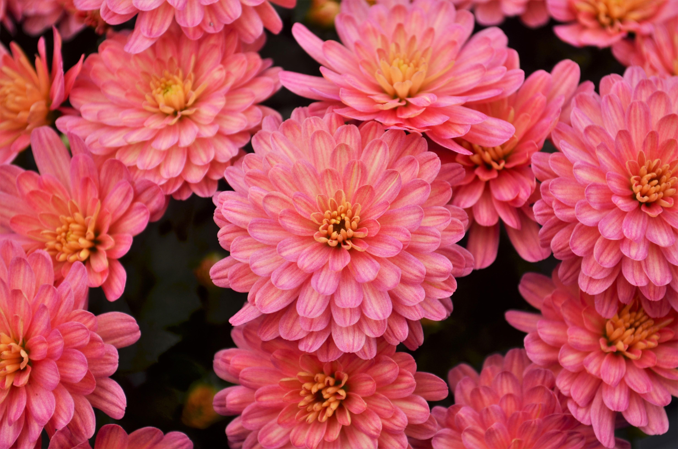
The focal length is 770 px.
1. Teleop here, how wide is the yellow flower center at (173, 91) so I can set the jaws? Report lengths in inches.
Best guess: 0.6 inches.
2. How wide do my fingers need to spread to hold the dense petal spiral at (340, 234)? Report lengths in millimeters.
About 56 millimeters across.
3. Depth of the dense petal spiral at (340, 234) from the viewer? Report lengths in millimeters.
Approximately 169 millimeters.
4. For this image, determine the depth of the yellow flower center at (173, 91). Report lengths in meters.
The yellow flower center at (173, 91) sits about 0.192 meters away.
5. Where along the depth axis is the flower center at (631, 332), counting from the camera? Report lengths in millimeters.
179 millimeters, roughly.
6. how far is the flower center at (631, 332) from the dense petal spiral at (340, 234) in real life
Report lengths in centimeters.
Roughly 7.2 centimeters.
